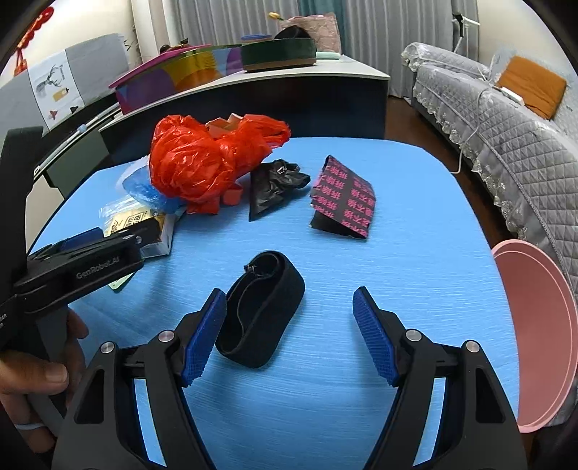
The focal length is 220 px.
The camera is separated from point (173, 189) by 0.16 m.
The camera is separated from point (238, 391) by 0.10 m.
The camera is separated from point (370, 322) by 0.09 m.
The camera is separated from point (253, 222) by 0.20 m.
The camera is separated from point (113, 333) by 0.13 m.
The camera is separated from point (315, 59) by 0.31 m.
